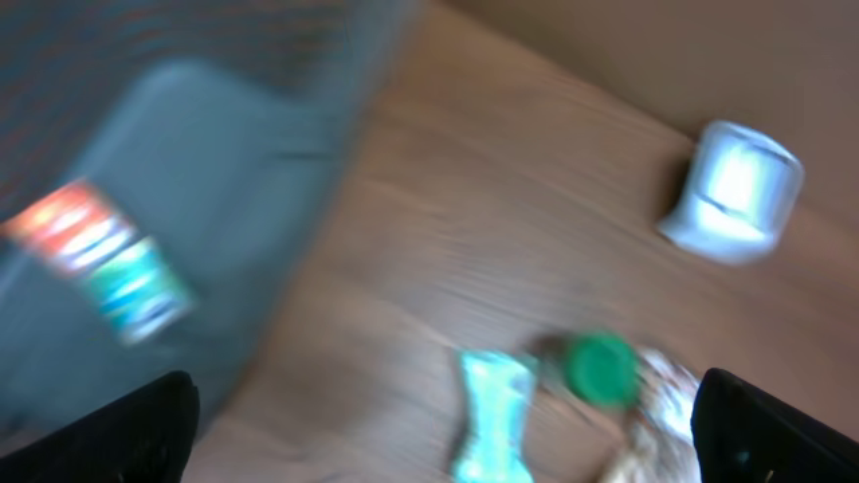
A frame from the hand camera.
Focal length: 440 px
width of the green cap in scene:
6.7 centimetres
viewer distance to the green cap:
39.0 centimetres
